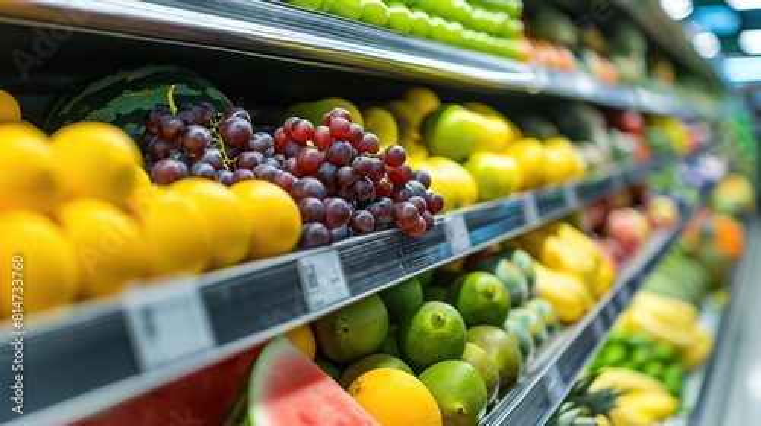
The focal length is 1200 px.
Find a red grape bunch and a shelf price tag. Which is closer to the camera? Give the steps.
Red grape bunch: pixel (299, 168), depth ≈ 107.5 cm
Shelf price tag: pixel (166, 323), depth ≈ 81.8 cm
Comparison: 81.8 < 107.5
Answer: shelf price tag
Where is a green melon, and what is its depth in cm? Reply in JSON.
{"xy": [130, 98], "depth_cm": 114.2}
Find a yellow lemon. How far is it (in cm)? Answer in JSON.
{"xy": [101, 244], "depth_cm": 82.0}
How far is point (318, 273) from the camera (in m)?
0.981
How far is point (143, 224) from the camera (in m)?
0.855
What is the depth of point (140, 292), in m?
0.809
